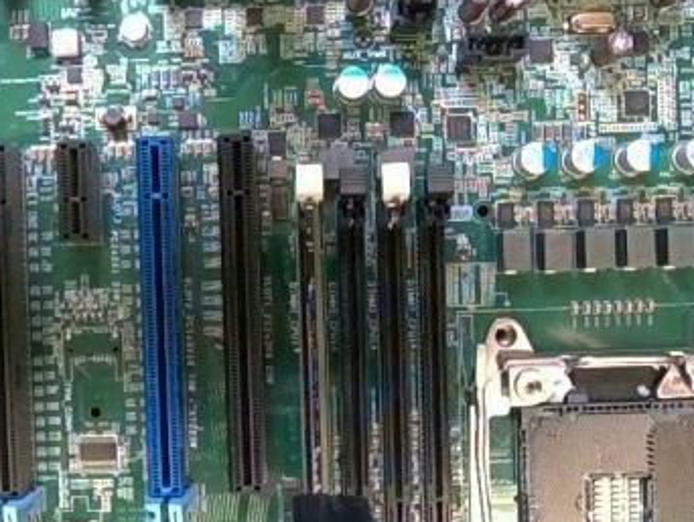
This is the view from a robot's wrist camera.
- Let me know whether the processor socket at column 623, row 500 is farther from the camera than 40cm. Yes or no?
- no
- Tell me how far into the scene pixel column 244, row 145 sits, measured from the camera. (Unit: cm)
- approximately 20cm
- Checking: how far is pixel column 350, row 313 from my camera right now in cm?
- approximately 21cm
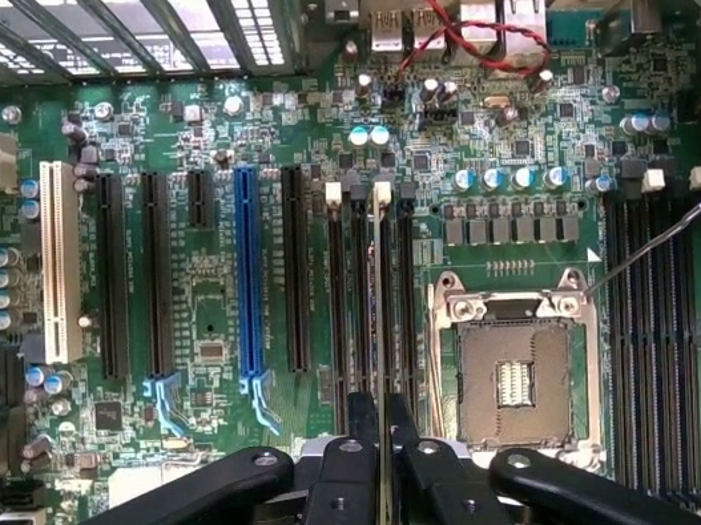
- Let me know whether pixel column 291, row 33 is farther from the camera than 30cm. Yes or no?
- no
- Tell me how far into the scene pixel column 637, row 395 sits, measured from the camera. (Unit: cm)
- approximately 23cm
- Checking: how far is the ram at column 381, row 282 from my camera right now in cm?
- approximately 23cm
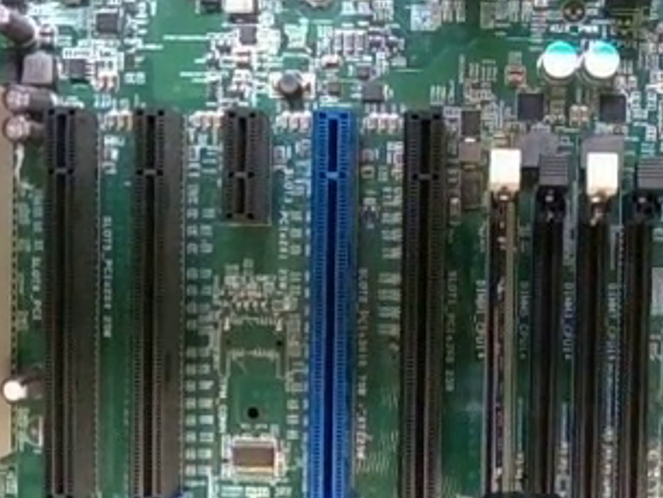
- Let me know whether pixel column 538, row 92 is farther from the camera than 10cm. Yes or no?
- yes
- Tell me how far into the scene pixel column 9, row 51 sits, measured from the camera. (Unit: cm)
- approximately 21cm
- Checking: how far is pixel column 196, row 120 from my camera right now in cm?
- approximately 21cm
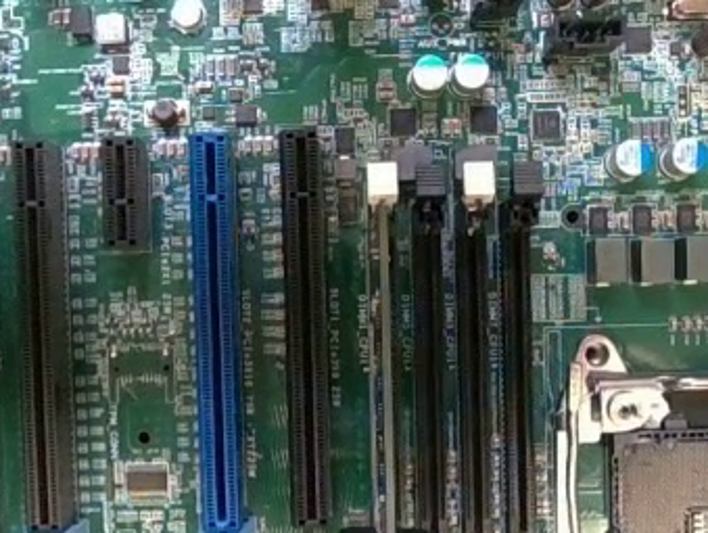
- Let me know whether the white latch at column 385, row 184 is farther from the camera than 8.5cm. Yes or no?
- yes
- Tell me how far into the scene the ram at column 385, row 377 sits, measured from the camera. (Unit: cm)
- approximately 19cm
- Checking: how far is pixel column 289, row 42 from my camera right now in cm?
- approximately 20cm
